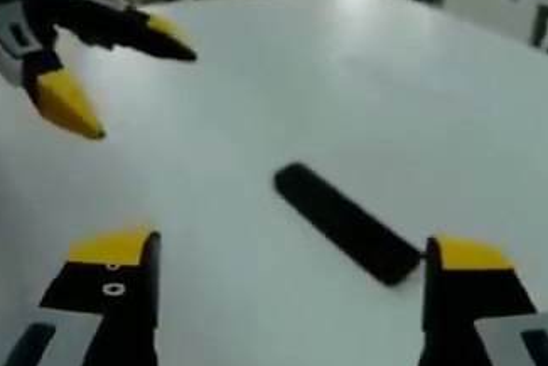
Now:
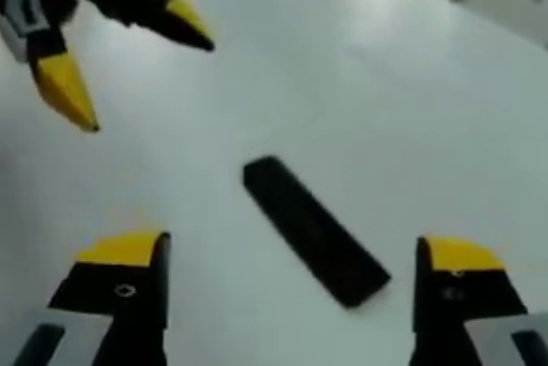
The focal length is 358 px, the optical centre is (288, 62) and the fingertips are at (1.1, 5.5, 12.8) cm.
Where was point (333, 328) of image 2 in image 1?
[368, 310]
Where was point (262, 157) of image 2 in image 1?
[290, 164]
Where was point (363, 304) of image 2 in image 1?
[401, 283]
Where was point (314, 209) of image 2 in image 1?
[342, 205]
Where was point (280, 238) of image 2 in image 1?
[315, 232]
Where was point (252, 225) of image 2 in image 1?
[288, 224]
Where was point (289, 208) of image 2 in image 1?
[317, 205]
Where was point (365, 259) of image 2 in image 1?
[398, 243]
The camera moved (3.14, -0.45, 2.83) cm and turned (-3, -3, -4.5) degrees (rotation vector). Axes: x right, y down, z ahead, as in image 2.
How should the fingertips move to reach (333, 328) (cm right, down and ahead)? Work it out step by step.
Match in image 1: (368, 310)
Lens distortion: too large to triangulate
Depth ≈ 18.0 cm
Right of the camera ≈ 2.8 cm
Down from the camera ≈ 16.8 cm
From the fingertips = (right, down, depth) − fingertips = (2.8, 16.8, 18.0) − (1.1, 5.5, 12.8) = (1.7, 11.3, 5.2) cm
Is that point where the fingertips would close? no
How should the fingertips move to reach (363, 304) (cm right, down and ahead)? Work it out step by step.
Match in image 1: (401, 283)
Lens distortion: too large to triangulate
Depth ≈ 19.7 cm
Right of the camera ≈ 5.1 cm
Down from the camera ≈ 16.2 cm
From the fingertips = (right, down, depth) − fingertips = (5.1, 16.2, 19.7) − (1.1, 5.5, 12.8) = (4.0, 10.7, 6.9) cm
Is that point where the fingertips would close? no
